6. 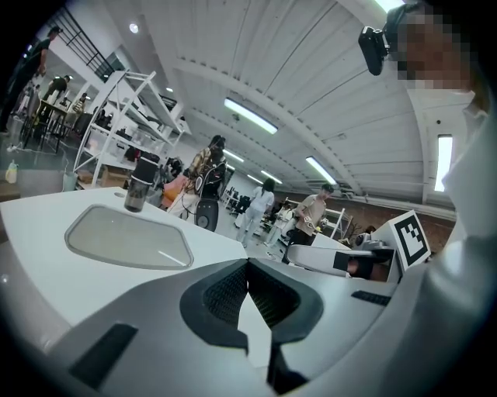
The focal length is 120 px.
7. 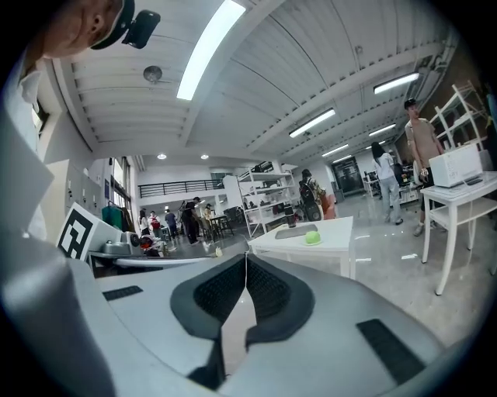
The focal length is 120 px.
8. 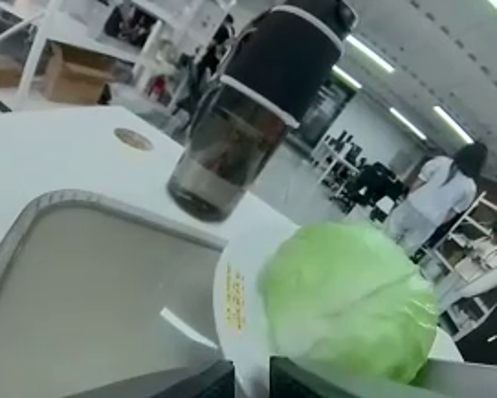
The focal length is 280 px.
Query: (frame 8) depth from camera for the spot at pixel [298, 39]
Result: It's roughly 22 centimetres from the lens.
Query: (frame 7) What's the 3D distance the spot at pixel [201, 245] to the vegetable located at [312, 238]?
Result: Looks like 344 centimetres.
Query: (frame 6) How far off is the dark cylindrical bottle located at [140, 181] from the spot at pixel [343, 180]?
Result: My estimate is 429 centimetres.
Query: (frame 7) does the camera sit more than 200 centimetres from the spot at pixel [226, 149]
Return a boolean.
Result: True
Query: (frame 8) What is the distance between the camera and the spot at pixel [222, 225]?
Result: I'd say 32 centimetres.
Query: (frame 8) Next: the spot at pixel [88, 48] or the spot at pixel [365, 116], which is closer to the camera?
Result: The spot at pixel [88, 48] is nearer.
